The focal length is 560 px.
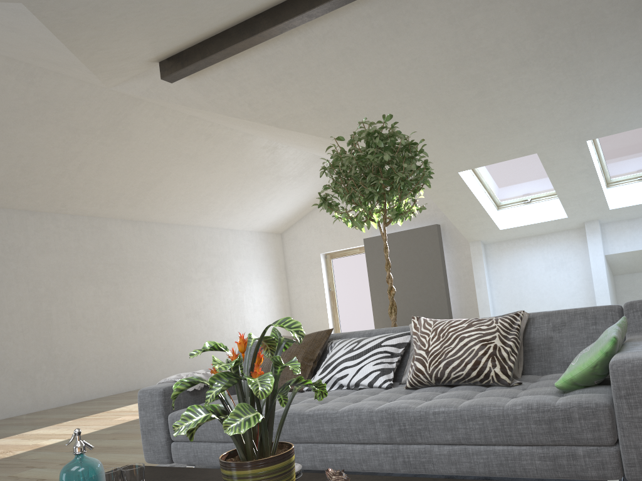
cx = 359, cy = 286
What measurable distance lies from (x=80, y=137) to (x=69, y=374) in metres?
3.36

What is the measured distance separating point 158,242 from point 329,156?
3.34m

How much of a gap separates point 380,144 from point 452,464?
1.92 metres

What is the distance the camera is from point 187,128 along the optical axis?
7.69 m

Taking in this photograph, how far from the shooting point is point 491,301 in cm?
947

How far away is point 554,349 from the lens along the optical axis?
2586 millimetres

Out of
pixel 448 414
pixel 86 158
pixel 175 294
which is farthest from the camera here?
pixel 175 294

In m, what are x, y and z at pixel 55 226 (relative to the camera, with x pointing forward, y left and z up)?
(8.07, 4.41, 0.87)

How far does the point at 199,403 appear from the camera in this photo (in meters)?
3.05

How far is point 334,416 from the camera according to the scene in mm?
2326

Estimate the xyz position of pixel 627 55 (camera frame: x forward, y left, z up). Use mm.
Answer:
(5429, -2612, 2258)

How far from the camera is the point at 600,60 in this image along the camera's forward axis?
5.51 m

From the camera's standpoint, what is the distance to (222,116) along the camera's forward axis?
6826 mm

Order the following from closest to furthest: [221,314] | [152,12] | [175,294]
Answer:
[152,12] < [175,294] < [221,314]

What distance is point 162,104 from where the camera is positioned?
22.7ft

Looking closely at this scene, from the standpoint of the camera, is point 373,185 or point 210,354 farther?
point 210,354

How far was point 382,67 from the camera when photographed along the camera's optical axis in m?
5.78

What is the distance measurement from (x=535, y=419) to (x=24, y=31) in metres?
4.26

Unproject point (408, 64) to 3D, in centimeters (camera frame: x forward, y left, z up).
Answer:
(572, -50, 229)

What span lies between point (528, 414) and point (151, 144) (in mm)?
7092

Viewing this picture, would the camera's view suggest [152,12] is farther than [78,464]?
Yes

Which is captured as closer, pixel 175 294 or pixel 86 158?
pixel 86 158

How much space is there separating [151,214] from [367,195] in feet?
22.9
